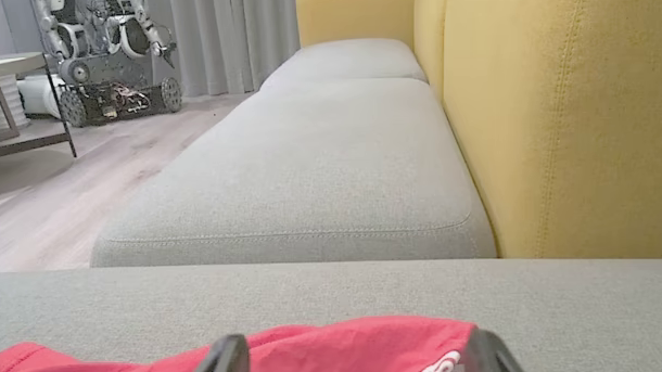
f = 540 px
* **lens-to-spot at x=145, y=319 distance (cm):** 42.7
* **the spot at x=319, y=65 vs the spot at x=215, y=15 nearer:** spot at x=319, y=65
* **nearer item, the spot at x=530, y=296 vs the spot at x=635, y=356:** spot at x=635, y=356
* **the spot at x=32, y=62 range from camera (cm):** 226.2
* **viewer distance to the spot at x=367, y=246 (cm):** 68.5
